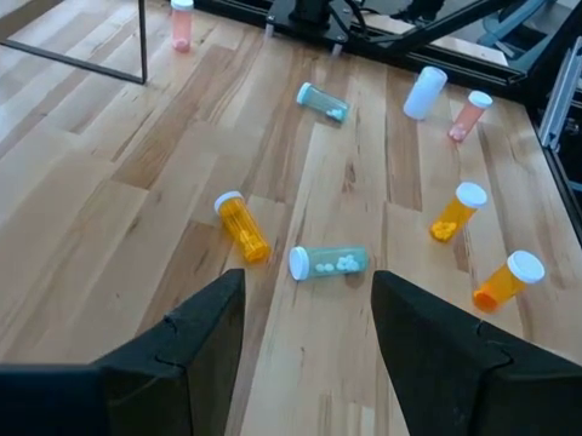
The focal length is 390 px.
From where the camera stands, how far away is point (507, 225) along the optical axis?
0.434 m

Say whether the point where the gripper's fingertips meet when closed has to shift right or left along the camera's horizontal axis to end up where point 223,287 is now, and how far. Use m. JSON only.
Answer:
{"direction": "left", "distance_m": 0.023}

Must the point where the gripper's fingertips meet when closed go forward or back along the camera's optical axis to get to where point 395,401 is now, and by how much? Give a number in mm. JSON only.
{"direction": "forward", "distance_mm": 179}

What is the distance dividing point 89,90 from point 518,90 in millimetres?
614

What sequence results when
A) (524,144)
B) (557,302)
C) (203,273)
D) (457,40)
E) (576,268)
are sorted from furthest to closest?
(457,40) > (524,144) > (576,268) > (557,302) > (203,273)

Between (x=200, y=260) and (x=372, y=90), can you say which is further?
(x=372, y=90)

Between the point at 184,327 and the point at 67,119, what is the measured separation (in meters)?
0.407

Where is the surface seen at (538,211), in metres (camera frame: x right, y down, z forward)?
(0.290, -0.008, 0.464)

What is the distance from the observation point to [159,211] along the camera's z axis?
13.75 inches

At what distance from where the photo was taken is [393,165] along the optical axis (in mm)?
461

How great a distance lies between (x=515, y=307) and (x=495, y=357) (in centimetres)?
35.4

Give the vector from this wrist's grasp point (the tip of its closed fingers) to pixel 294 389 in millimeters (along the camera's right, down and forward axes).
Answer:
(-5, 102, 169)

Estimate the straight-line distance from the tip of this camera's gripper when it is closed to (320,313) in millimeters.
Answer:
218

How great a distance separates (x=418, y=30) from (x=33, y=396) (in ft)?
2.155

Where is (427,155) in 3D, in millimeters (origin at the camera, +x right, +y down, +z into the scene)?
(167, -77, 488)

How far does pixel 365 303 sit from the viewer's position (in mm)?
334

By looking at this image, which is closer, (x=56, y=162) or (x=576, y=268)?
(x=56, y=162)

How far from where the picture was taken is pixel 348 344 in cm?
30.8

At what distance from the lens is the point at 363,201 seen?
1.350 ft

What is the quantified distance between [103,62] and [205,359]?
0.506 metres

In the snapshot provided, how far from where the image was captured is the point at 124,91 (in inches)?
17.43

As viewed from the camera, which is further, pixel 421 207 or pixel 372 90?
pixel 372 90

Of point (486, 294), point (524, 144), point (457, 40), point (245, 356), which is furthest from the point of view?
point (457, 40)

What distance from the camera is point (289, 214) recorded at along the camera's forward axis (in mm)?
378

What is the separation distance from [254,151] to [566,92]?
0.464 metres

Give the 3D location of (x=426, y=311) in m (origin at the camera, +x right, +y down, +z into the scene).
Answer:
(0.027, 0.019, 0.080)

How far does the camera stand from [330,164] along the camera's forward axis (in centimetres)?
43.8
